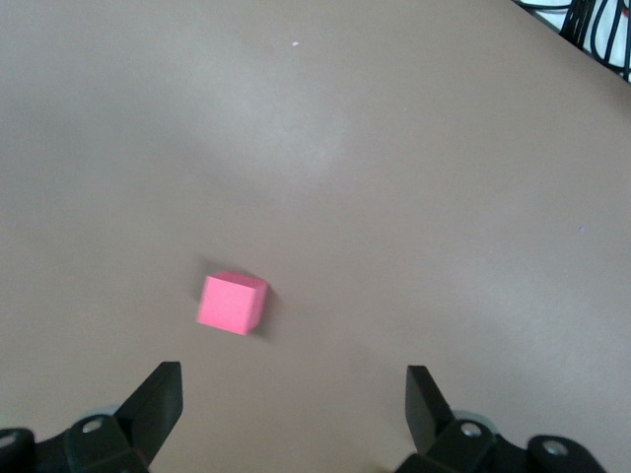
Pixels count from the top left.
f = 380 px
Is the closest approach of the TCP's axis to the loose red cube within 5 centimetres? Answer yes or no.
no
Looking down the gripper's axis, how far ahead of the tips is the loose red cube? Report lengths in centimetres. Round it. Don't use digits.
twenty-nine centimetres
